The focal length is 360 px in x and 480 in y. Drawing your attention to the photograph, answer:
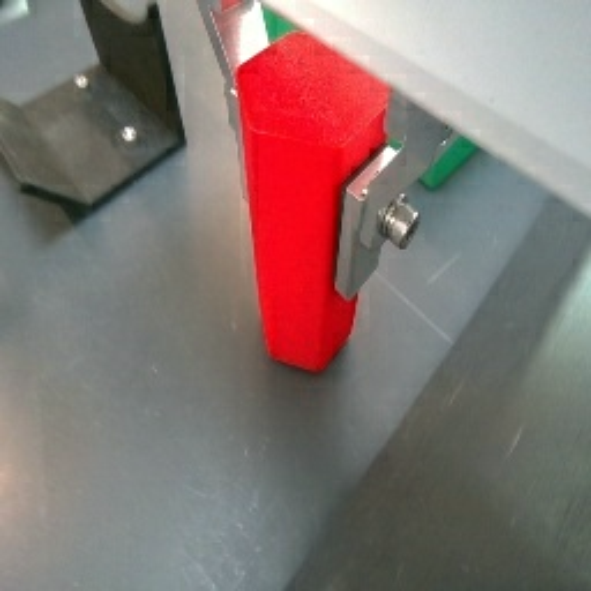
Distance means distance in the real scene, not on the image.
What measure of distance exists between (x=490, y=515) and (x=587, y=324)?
74 mm

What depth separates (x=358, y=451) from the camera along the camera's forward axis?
165mm

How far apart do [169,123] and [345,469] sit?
212 mm

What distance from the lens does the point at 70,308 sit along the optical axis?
0.20m

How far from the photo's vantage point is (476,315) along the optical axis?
0.18m

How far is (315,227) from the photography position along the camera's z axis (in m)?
0.13

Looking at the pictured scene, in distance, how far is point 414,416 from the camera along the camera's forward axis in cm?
15.8

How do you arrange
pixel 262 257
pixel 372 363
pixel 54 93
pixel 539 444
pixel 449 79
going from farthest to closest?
pixel 54 93
pixel 372 363
pixel 262 257
pixel 539 444
pixel 449 79

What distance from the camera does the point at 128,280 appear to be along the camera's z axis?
0.21 metres

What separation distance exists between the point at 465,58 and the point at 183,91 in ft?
0.93

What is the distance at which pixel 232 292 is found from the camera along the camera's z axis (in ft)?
0.68

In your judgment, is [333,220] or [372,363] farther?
[372,363]

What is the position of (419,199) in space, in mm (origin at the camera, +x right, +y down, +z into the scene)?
(86, -48, 238)

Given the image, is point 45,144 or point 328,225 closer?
point 328,225

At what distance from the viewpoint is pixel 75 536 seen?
5.97 inches

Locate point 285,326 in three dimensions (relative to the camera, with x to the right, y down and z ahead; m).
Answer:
(-0.002, 0.011, 0.171)

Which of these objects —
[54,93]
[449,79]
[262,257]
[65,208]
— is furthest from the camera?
[54,93]

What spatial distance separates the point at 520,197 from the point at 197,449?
0.765 ft

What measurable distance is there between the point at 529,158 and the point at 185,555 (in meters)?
0.16

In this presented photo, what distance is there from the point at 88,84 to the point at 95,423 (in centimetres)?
22.1

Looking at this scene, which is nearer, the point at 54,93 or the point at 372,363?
the point at 372,363

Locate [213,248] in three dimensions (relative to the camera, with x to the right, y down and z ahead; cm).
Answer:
(-4.6, -2.2, 22.2)

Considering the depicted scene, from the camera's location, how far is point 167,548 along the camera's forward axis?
0.489 feet
